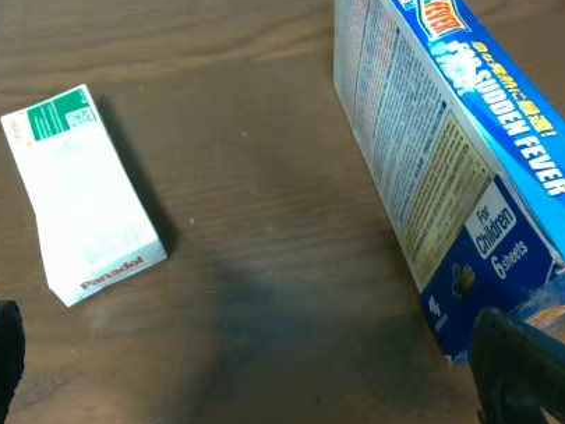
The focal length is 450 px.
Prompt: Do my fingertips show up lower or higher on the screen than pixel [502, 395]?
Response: Higher.

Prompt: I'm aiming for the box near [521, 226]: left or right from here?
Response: Right.

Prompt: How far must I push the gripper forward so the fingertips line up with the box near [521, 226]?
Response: Roughly 1.0 in.

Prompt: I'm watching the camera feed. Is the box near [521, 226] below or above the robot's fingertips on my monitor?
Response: Above.

